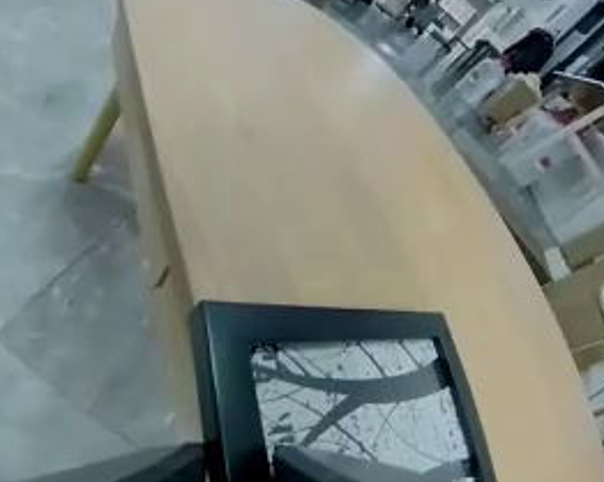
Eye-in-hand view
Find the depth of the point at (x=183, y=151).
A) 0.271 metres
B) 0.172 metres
B)
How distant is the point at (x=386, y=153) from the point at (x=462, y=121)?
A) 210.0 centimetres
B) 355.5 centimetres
A)
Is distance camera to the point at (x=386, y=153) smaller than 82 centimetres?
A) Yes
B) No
A)
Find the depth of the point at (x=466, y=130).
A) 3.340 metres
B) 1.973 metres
B)
